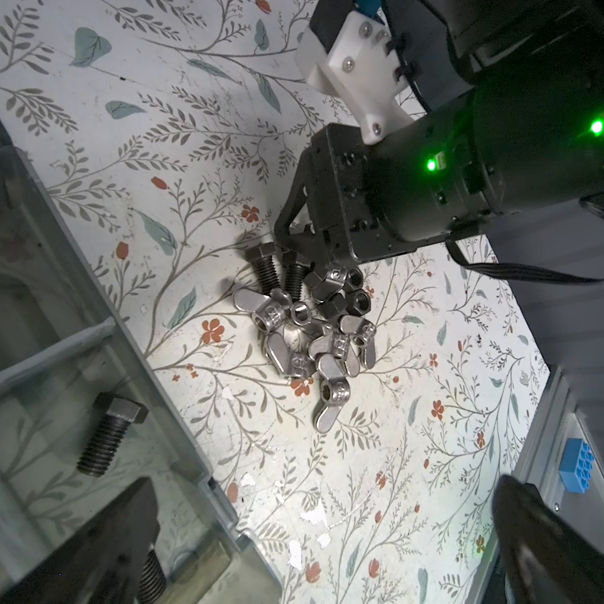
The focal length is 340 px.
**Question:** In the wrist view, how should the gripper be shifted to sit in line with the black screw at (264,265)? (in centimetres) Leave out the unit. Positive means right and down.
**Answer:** -3.9, -0.2

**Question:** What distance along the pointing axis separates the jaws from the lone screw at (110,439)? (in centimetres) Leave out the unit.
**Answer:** 5.8

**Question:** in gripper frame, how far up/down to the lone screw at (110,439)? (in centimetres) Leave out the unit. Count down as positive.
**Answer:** 4.0

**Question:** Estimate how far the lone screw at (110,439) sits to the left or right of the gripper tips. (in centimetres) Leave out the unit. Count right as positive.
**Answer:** -10.1

